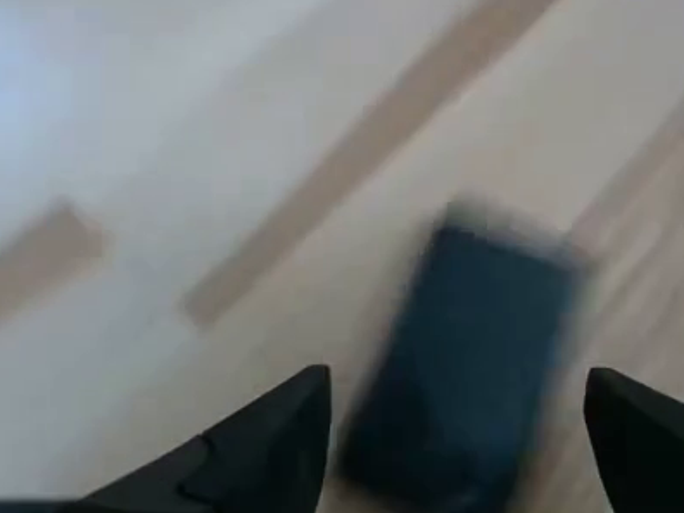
(1) What's the distance between the gripper's fingertips and the dark flat block located at 467,379 in cm?
Solution: Something like 0.3 cm.
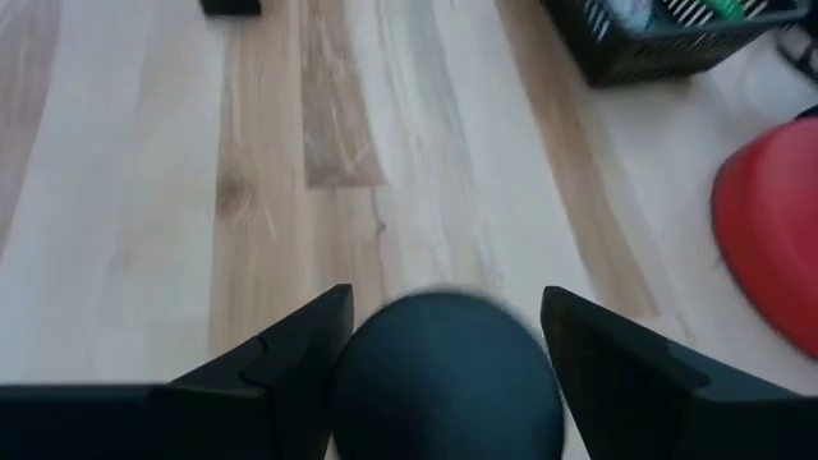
(2) What's the distance between the gripper's fingertips and the black tape roll in cm?
Solution: Something like 3.6 cm.
